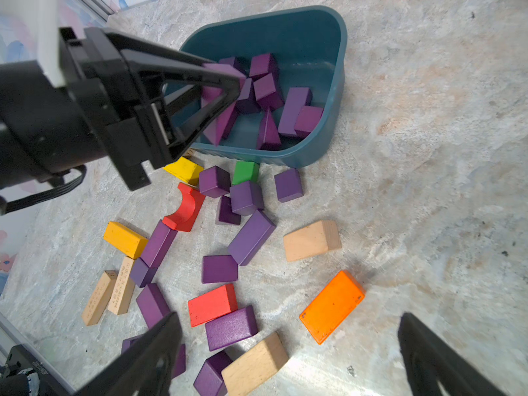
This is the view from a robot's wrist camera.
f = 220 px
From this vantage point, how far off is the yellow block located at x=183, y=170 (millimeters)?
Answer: 337 mm from the camera.
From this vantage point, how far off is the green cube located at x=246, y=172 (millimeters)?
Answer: 296 mm from the camera.
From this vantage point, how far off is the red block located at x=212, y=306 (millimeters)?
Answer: 275 mm from the camera.
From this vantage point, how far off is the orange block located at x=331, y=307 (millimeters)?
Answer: 214 mm from the camera.
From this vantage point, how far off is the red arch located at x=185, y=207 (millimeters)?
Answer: 327 mm from the camera.
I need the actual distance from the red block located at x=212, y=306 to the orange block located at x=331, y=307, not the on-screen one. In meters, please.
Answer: Straight line: 0.15 m.
